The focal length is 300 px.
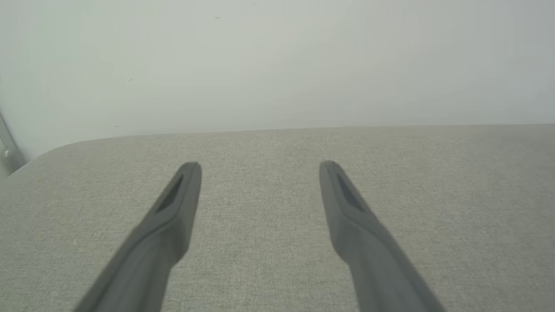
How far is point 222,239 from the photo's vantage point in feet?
0.912

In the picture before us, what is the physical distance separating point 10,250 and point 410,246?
375mm

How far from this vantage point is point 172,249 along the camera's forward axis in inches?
3.21

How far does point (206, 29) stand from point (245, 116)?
0.207m

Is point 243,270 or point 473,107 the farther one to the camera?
point 473,107

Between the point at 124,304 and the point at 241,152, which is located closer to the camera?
the point at 124,304

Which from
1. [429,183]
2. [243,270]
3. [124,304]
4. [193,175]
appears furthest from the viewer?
[429,183]

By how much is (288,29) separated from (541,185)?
1.602ft

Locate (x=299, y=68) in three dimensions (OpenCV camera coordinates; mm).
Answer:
(49, -191, 650)

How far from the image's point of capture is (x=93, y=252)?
0.269 m

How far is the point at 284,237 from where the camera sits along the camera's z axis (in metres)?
0.279

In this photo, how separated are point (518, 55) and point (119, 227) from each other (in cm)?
81.4

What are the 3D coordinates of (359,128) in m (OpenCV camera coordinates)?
(0.133, -0.045, 0.493)

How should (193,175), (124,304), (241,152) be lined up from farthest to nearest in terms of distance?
(241,152) → (193,175) → (124,304)

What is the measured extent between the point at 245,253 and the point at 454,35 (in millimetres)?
629

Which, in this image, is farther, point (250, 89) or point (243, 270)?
point (250, 89)

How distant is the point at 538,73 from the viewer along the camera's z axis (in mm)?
657

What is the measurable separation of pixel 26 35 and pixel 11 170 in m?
0.351

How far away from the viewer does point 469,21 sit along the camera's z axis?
23.76 inches

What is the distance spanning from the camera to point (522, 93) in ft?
2.236

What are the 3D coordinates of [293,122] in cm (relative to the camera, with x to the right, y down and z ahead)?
(3.7, -8.2, 71.2)

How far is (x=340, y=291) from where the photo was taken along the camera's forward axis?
23.1 cm

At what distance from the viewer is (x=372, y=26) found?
60.7 cm
